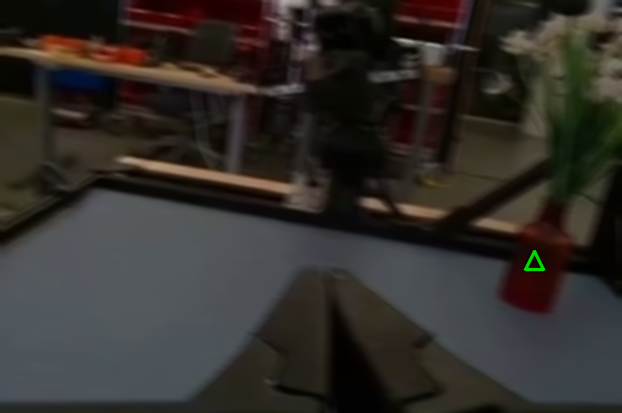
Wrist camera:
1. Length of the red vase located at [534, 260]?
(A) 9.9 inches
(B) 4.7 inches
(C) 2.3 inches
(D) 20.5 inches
B
